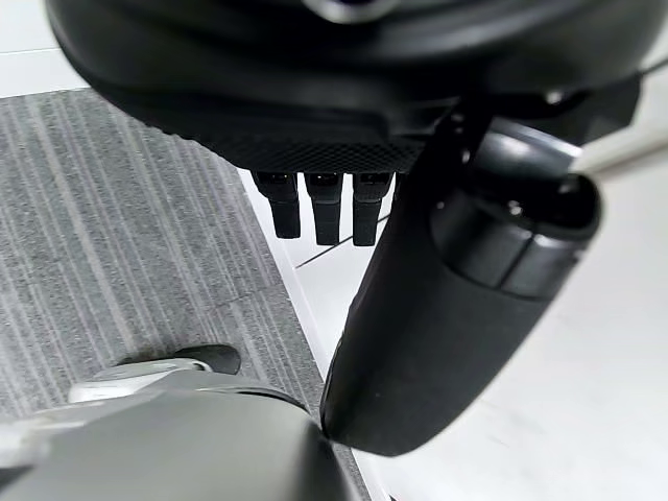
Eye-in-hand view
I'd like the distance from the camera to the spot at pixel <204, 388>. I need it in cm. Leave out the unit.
10.4
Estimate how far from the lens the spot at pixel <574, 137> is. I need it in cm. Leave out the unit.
4.4
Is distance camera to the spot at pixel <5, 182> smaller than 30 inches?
yes
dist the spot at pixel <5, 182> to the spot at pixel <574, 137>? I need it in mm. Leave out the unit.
697
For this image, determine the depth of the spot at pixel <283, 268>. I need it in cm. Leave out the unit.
58.7
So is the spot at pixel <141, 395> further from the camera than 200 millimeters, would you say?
no
